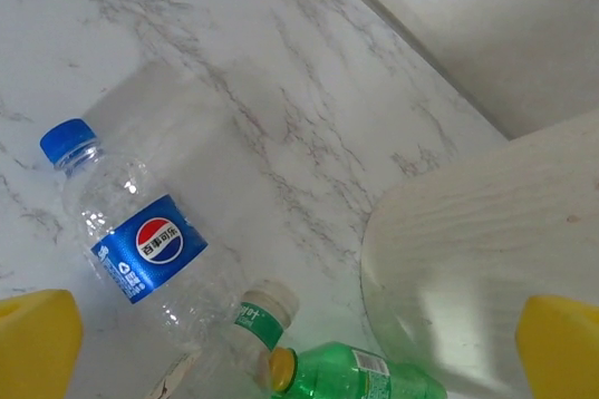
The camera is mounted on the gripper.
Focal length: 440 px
how far is the blue-labelled bottle seen at (x=177, y=279) from the green label seen at (x=254, y=318) in real life
Measure in m. Format: JSON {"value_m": 0.071}
Estimate the real-world distance between the green bottle seen at (x=360, y=393) and the blue label seen at (x=153, y=245). Measure in m. Format: JSON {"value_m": 0.185}
I'm about to grab the blue label seen at (x=153, y=245). How wide is it? Measure in m. Format: JSON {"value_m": 0.053}
Hey, how wide's the blue-labelled bottle seen at (x=177, y=279)? Measure in m. Format: JSON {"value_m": 0.054}
If I'm looking through this camera, how far away is the blue label seen at (x=153, y=245)? Measure in m. Format: JSON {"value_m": 0.249}
Which has the lower depth value, the green bottle seen at (x=360, y=393) or the blue-labelled bottle seen at (x=177, y=279)? Format: JSON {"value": "blue-labelled bottle"}
